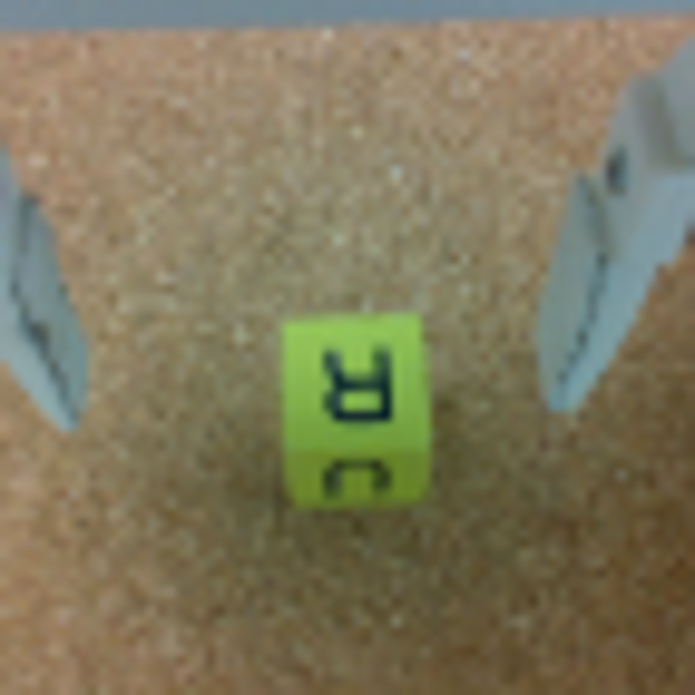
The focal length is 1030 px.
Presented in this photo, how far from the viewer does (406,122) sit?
332 mm

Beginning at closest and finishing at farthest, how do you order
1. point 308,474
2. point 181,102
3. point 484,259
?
point 308,474 → point 484,259 → point 181,102

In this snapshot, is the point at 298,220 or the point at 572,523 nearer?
the point at 572,523

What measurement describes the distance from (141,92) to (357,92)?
0.070 metres

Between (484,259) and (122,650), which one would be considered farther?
(484,259)

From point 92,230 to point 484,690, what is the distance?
17.2 centimetres

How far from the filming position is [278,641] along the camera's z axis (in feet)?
0.817

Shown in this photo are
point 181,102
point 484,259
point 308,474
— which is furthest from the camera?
point 181,102

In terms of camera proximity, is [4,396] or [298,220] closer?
[4,396]

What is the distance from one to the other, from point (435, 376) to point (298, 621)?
0.077 meters

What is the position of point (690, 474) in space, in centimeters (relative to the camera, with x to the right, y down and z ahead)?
(9.0, 3.3, 27.2)

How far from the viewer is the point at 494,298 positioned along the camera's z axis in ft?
0.979

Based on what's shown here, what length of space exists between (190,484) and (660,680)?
0.410 feet

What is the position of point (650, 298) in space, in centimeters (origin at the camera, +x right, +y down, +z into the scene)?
(8.8, -1.4, 29.9)

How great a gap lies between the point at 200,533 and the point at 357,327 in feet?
0.223

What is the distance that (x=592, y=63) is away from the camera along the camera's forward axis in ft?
1.131

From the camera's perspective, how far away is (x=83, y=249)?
0.306 metres

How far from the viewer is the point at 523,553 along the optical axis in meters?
0.260

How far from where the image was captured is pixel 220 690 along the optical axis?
243 millimetres

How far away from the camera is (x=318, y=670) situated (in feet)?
0.806

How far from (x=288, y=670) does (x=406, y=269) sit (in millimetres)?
120

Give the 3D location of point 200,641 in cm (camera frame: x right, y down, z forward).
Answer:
(-3.5, 7.1, 24.9)

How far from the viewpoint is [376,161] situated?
32.4 cm
